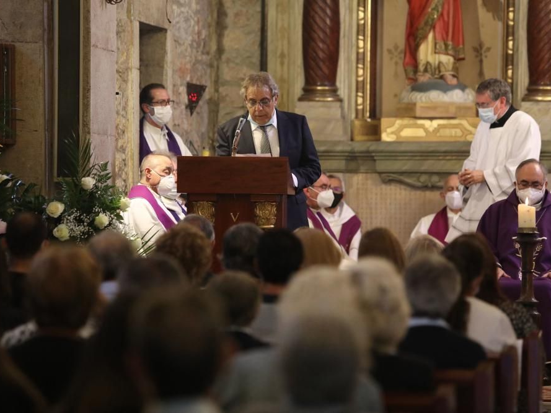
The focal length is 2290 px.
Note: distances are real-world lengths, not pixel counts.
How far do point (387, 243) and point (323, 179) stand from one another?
12.6 m

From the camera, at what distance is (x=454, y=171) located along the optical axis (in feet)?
78.0

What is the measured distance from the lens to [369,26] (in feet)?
83.6

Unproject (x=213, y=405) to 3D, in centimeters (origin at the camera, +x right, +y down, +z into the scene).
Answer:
(-12, 39, 452)

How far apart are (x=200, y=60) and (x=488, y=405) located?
17.8 m

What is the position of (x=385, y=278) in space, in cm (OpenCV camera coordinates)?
(31, 20, 641)

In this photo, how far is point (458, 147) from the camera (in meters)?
23.7

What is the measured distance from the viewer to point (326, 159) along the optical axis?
24.2 meters

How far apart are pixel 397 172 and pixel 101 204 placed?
996 cm

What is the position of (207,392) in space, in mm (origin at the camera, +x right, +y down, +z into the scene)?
(-134, 364, 4493)

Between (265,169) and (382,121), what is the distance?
1231 centimetres

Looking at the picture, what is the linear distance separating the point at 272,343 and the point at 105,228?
24.1 feet

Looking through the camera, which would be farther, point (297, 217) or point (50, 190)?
point (50, 190)

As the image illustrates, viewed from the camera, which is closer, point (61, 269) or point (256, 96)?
point (61, 269)

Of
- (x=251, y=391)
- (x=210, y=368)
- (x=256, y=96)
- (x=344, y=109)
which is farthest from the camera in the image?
(x=344, y=109)

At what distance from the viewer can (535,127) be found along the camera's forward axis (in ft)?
61.5

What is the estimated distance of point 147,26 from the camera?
22.0 metres

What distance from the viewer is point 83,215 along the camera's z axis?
14300mm

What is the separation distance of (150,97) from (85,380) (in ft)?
49.2

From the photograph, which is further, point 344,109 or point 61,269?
point 344,109

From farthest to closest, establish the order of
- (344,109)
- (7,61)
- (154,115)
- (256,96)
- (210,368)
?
(344,109) → (154,115) → (7,61) → (256,96) → (210,368)

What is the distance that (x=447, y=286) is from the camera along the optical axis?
7.26 m

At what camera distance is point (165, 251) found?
29.4ft
